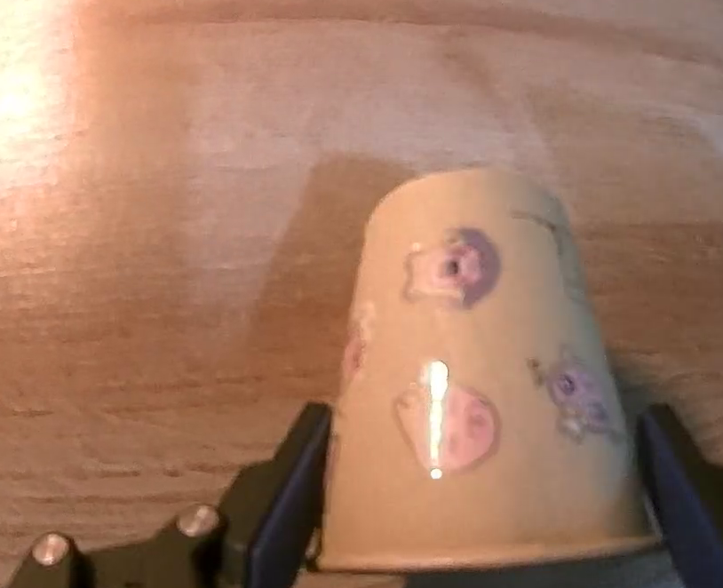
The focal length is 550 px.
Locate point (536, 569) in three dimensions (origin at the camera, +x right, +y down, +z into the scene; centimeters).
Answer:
(4.6, 8.0, 13.6)

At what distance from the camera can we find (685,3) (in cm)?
25.1

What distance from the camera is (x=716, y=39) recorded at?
24.2 centimetres

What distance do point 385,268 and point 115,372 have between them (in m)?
0.08

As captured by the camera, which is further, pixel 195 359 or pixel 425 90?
pixel 425 90

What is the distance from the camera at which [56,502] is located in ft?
0.41

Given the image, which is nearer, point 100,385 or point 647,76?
point 100,385

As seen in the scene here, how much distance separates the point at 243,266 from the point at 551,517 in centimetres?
11.2

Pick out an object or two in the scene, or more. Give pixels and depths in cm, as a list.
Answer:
- round wooden table [131, 104]: 17.1 cm
- beige paper cup [477, 378]: 8.8 cm

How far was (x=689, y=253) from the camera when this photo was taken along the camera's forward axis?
18.1 centimetres

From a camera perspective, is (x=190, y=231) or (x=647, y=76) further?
(x=647, y=76)

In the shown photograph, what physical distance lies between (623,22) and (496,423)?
24.2 centimetres

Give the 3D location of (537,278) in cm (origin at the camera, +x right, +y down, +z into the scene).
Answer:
(3.4, -0.3, 10.1)

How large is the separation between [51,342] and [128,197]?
5.0 cm

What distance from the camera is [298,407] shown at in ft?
0.48

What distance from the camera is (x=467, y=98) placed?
192mm

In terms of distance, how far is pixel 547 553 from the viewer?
71mm

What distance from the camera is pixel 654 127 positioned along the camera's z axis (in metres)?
0.20
